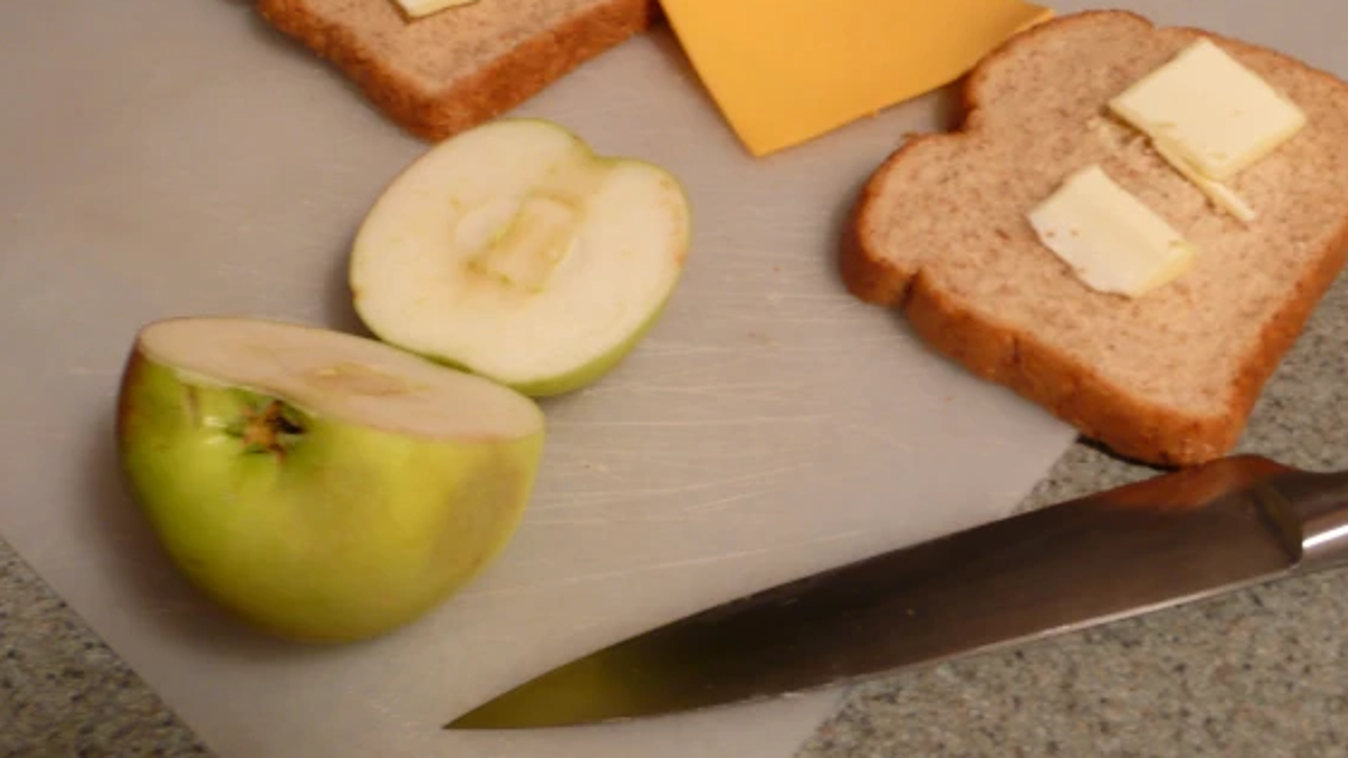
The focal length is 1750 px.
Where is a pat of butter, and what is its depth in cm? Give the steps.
Location: (1210, 111)
Edge pixels: (1118, 94), (1301, 128)
Size in the image = sqrt((1301 - 1118)^2 + (128 - 94)^2) = 186 px
Real size ≈ 4.1 cm
Depth = focal length * real size / size in the image = 1750 * 4.1 / 186 = 38.6 cm
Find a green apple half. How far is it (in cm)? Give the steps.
Location: (320, 471)
Edge pixels: (118, 418), (516, 519)
Size in the image = sqrt((516 - 118)^2 + (519 - 418)^2) = 411 px
Real size ≈ 7.0 cm
Depth = focal length * real size / size in the image = 1750 * 7.0 / 411 = 29.8 cm
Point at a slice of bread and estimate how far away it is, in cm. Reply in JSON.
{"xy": [1090, 334], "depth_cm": 36.3}
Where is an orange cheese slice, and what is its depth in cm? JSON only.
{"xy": [814, 1], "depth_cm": 42.6}
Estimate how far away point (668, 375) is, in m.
0.371
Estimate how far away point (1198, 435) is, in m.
0.352
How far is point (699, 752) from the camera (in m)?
0.320
